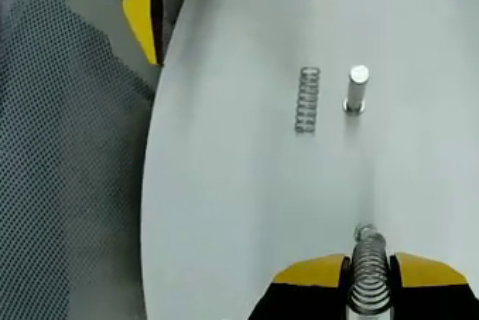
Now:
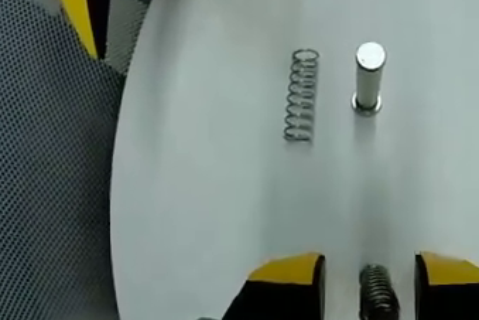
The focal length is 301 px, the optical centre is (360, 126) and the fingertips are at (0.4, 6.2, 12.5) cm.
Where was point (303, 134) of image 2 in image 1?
[309, 127]
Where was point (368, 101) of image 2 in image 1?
[355, 104]
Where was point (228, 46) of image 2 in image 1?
[248, 61]
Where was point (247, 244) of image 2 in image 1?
[260, 231]
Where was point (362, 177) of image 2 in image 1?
[350, 161]
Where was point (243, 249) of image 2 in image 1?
[257, 237]
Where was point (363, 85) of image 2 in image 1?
[353, 93]
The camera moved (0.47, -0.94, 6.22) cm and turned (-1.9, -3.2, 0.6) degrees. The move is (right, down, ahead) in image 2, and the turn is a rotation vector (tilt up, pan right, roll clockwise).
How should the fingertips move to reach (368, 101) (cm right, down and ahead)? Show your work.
In image 1: (355, 104)
Lens distortion: small
With the camera's turn undone = (355, 104) rotated by (1.9, 3.2, -0.6) degrees = (372, 94)
Shift in y = 94 - 101 = -7 px, too small to triangulate
Depth ≈ 15.3 cm
Right of the camera = (x - centre x) · depth / focal length = (368 - 360) · 15.3 / 301 = 0.4 cm
Down from the camera = (y - centre y) · depth / focal length = (101 - 126) · 15.3 / 301 = -1.3 cm
Offset = (right, down, depth) - fingertips = (0.4, -1.3, 15.3) - (0.4, 6.2, 12.5) = (0.0, -7.5, 2.8) cm
Between the fingers? no
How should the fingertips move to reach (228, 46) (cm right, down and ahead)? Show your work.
In image 1: (248, 61)
Lens distortion: too large to triangulate
Depth ≈ 18.0 cm
Right of the camera ≈ -8.7 cm
Down from the camera ≈ -5.3 cm
Offset = (right, down, depth) - fingertips = (-8.7, -5.3, 18.0) - (0.4, 6.2, 12.5) = (-9.1, -11.5, 5.5) cm
Between the fingers? no
